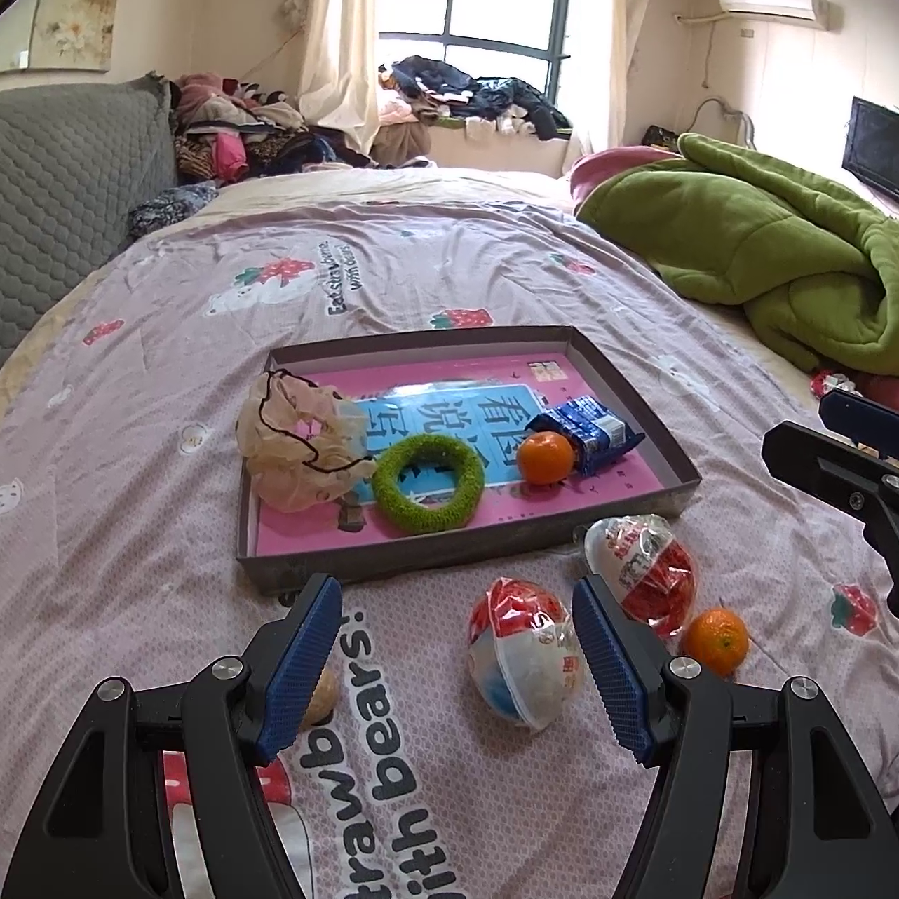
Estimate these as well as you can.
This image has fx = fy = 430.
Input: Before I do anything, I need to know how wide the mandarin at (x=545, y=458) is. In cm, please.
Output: The mandarin at (x=545, y=458): about 3.9 cm.
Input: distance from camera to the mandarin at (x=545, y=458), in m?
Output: 0.279 m, roughly.
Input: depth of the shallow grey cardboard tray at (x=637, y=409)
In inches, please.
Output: Somewhere near 13.3 in.
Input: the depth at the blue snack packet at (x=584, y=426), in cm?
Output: It's about 30.1 cm away.
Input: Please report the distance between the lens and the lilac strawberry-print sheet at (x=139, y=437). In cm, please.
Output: Maybe 29.4 cm.
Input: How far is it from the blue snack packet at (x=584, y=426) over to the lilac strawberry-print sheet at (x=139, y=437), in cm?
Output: Around 36.2 cm, point to point.
